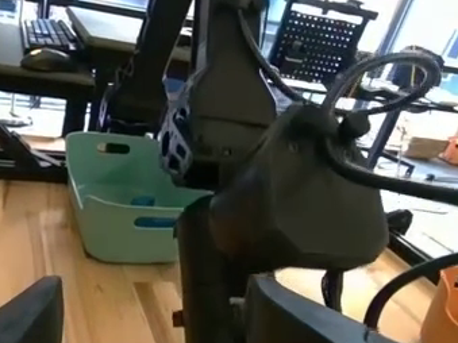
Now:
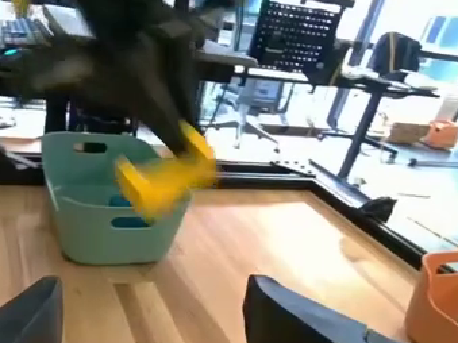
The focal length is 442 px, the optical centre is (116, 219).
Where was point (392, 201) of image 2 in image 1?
[410, 214]
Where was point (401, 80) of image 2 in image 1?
[422, 94]
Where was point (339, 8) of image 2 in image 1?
[362, 20]
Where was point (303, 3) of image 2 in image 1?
[325, 13]
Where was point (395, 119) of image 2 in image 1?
[413, 133]
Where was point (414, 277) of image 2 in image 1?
[431, 290]
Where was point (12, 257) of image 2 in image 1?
[35, 251]
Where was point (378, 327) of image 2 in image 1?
[394, 337]
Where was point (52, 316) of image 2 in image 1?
on the gripper
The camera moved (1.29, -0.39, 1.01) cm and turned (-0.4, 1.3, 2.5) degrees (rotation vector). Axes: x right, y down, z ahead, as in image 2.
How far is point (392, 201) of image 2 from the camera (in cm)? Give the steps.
Match in image 1: (410, 214)
Lens distortion: small
Corrected for the turn = (410, 214) rotated by (0.4, -1.3, -2.5) degrees = (395, 199)
Disparity in x = 395 − 392 = 3 px, too small to triangulate
Depth ≈ 65.8 cm
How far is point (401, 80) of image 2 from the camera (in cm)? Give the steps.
Match in image 1: (422, 94)
Lens distortion: small
Corrected for the turn = (422, 94) rotated by (0.4, -1.3, -2.5) degrees = (402, 80)
Disparity in x = 402 − 401 = 1 px, too small to triangulate
Depth ≈ 285.5 cm
